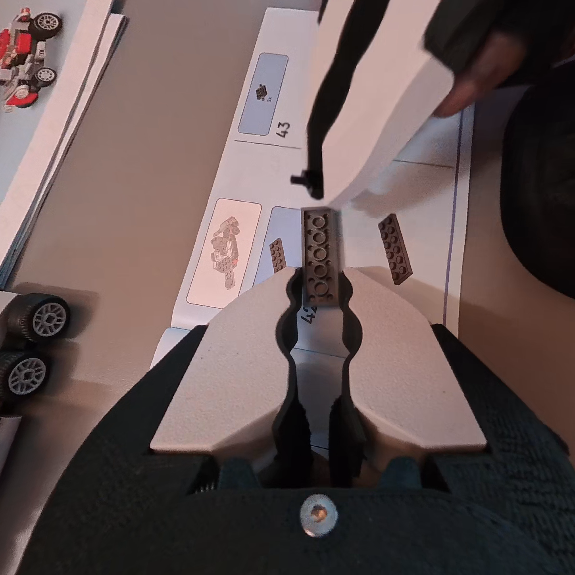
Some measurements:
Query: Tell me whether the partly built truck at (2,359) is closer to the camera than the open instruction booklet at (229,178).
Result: yes
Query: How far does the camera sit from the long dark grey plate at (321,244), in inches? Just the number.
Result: 5.8
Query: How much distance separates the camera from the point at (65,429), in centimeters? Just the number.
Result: 14.6
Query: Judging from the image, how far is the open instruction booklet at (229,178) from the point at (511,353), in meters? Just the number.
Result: 0.155
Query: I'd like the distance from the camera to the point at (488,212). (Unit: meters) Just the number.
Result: 0.143
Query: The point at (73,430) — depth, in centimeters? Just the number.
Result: 14.5
